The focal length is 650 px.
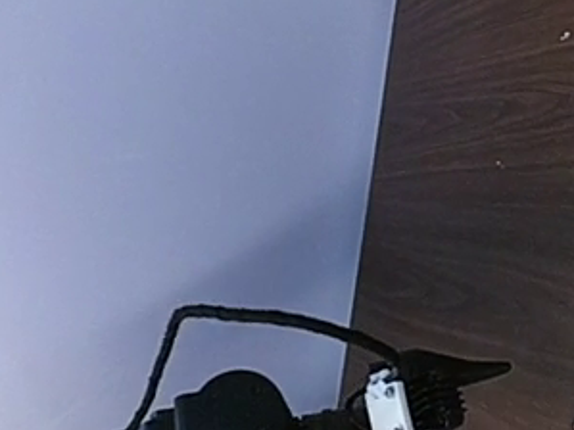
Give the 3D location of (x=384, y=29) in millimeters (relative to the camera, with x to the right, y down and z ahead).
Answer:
(142, -271, 921)

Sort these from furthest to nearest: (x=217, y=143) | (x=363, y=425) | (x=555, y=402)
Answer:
(x=217, y=143) → (x=555, y=402) → (x=363, y=425)

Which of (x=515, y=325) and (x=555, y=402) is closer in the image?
(x=555, y=402)

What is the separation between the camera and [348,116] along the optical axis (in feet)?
2.974

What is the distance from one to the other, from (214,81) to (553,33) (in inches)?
17.93

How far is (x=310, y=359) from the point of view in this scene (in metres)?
0.899

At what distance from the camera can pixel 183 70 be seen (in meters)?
0.834

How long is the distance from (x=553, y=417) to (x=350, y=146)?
0.514 meters

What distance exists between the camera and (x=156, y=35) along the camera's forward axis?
82.0 cm

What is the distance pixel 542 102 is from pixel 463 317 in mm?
224

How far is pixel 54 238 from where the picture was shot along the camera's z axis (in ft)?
2.606

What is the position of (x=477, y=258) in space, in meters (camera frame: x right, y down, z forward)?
(0.185, 0.044, 0.621)

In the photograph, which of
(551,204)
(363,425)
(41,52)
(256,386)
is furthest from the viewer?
(41,52)

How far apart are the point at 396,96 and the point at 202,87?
255 mm

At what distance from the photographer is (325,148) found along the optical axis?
0.897 metres

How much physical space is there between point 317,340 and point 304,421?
0.471 meters

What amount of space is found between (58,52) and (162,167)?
0.201m

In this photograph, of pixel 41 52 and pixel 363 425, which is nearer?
pixel 363 425

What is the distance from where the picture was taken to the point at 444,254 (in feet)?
2.215

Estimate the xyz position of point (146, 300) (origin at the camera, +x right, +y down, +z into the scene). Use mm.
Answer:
(-183, 112, 835)

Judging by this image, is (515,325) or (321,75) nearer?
(515,325)

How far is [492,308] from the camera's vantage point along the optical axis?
588 millimetres

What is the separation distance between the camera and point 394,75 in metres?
0.844
